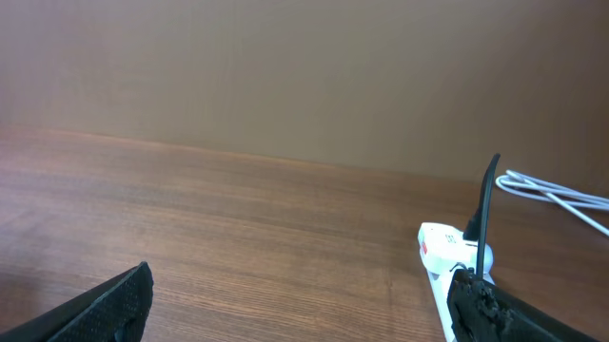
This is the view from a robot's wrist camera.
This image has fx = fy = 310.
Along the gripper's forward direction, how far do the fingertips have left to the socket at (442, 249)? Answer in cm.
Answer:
19.1
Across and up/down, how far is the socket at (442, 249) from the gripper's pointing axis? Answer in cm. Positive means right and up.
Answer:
(14.9, -14.1)
